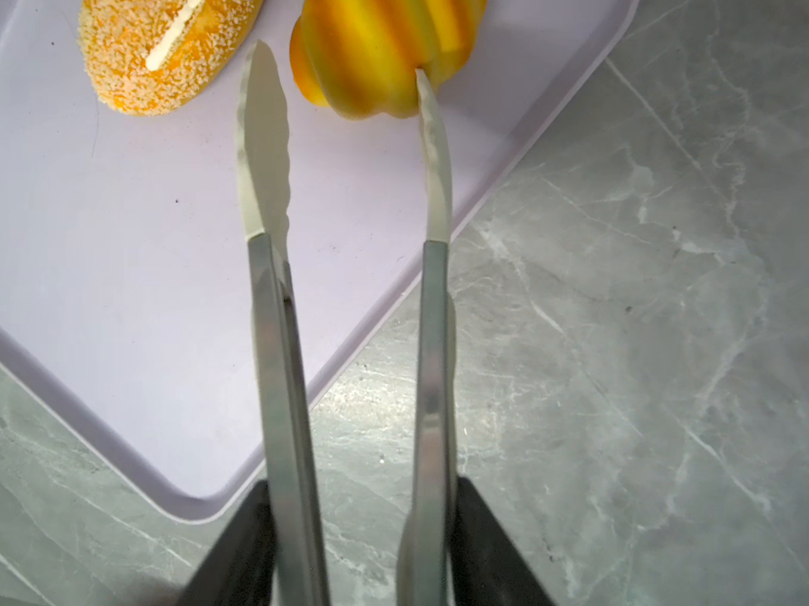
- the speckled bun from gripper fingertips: 18 cm
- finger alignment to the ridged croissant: 1 cm right / 10 cm up
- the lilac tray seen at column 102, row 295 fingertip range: 22 cm
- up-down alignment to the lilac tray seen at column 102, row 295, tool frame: 4 cm down
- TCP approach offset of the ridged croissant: 11 cm
